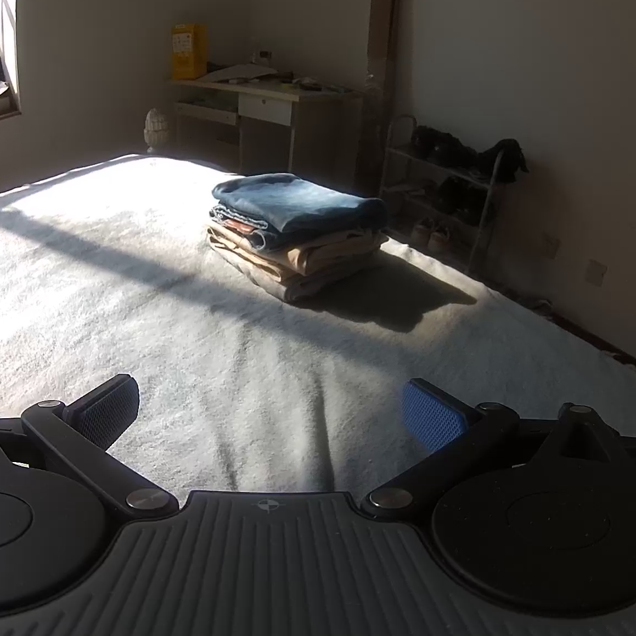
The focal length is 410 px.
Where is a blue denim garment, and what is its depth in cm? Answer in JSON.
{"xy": [291, 206], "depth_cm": 64.0}
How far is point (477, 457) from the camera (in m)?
0.074
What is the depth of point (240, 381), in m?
0.486
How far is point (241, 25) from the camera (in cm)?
176.1
